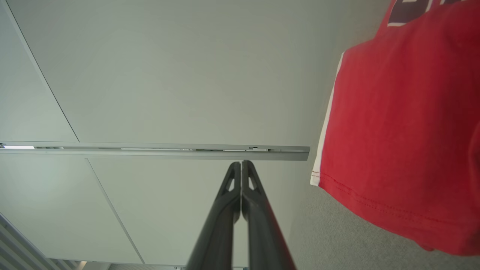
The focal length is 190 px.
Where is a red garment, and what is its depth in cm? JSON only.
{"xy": [399, 168], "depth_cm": 12.1}
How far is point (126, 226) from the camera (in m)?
1.029
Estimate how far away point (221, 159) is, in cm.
81.8
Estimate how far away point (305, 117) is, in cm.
71.3
